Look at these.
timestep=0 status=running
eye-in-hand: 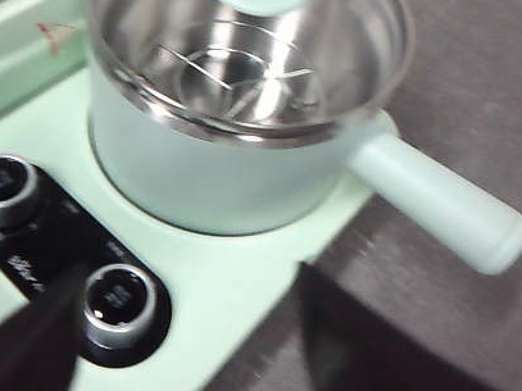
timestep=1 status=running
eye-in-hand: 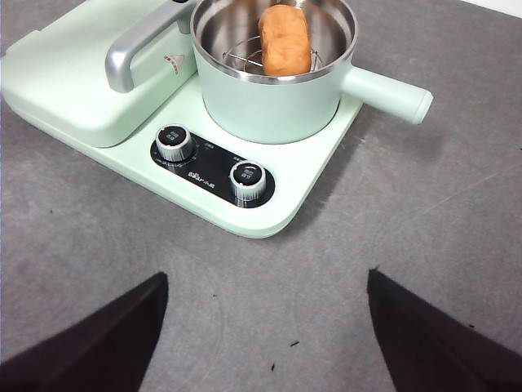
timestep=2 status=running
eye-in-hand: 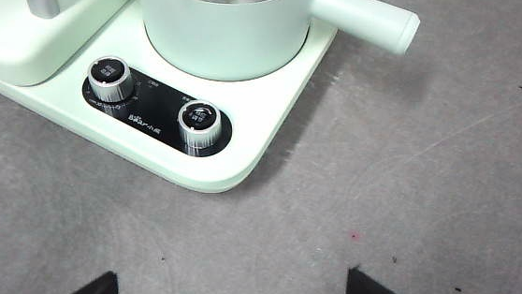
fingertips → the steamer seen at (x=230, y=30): 24.0 cm.
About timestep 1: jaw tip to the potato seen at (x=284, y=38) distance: 28.3 cm.
